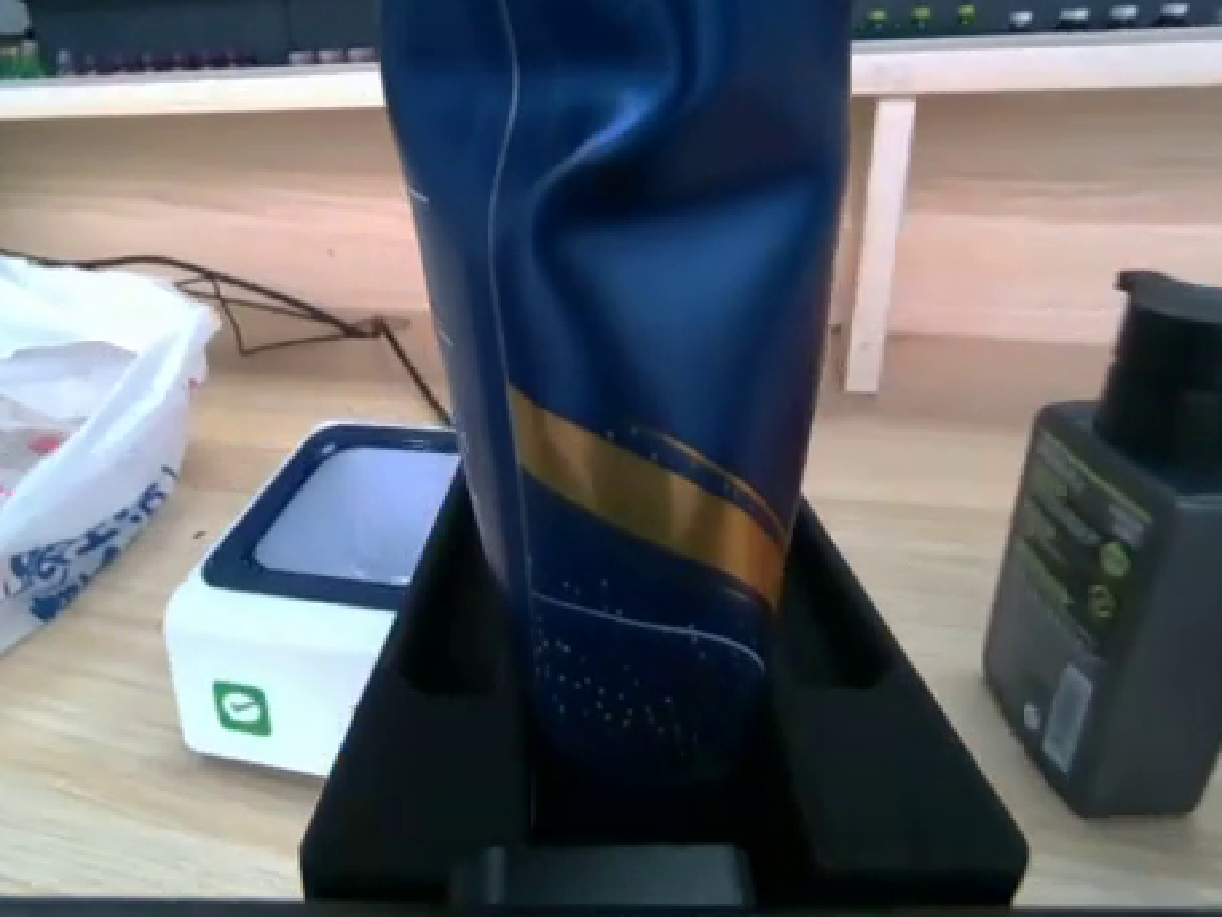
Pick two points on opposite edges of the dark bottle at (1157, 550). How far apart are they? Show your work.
Physical size ≈ 14.0 cm
Endpoints: (1098, 812), (1217, 287)
Size in pixels = sqrt((1217 - 1098)^2 + (812 - 287)^2) = 538 px
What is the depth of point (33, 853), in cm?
25.1
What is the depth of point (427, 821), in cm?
6.9
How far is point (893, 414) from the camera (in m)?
0.463
